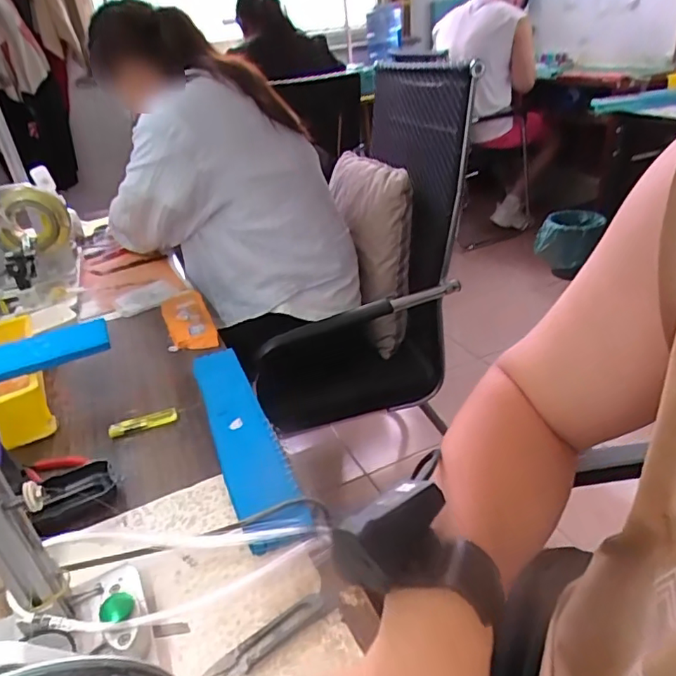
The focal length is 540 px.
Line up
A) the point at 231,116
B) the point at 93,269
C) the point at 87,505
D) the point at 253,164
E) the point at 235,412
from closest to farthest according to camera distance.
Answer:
the point at 87,505
the point at 235,412
the point at 231,116
the point at 253,164
the point at 93,269

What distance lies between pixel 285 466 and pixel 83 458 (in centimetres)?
23.1

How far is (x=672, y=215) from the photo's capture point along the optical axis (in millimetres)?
277

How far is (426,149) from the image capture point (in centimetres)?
109.9

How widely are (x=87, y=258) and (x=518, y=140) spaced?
6.834ft

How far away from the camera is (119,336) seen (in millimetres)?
830

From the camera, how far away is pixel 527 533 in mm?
373

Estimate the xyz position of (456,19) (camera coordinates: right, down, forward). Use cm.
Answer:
(48.6, -130.9, 221.6)

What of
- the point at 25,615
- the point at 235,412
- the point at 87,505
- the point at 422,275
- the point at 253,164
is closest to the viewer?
the point at 25,615

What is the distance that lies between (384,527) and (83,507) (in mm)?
357

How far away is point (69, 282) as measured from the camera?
3.064 feet

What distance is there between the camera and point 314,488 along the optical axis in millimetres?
1388

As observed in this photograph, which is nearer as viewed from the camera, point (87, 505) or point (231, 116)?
point (87, 505)

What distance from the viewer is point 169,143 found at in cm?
82.4

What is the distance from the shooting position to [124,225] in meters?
0.992

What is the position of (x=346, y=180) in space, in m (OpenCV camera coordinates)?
(0.018, -0.347, 1.186)

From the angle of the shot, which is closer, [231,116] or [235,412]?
[235,412]

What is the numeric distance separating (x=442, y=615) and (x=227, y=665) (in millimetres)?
187

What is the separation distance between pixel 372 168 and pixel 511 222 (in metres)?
1.821

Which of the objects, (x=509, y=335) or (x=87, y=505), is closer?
(x=87, y=505)

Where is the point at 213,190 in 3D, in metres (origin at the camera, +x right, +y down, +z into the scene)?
(-0.213, -0.253, 0.921)

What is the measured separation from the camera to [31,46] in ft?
5.506

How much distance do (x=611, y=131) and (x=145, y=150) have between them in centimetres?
188.0
